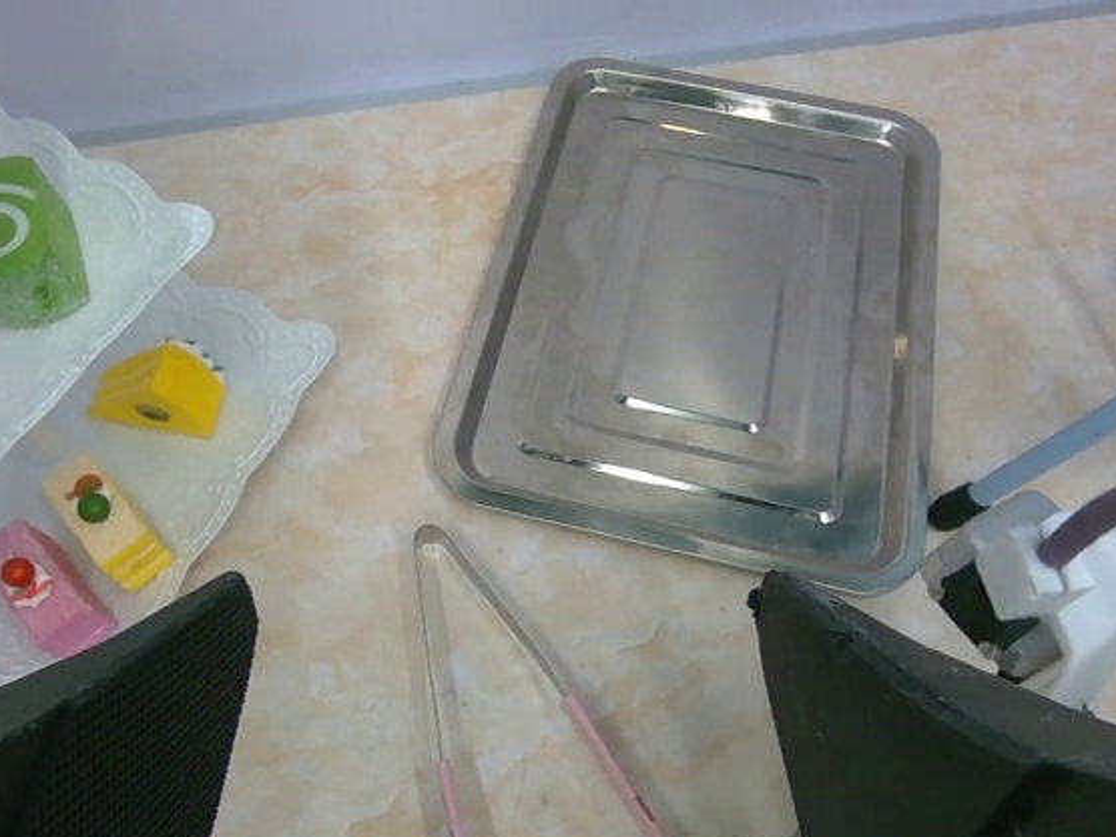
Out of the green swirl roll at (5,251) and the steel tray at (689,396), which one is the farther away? The steel tray
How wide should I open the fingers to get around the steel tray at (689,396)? 10.3 in
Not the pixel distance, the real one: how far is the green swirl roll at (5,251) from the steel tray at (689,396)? 13.3 in
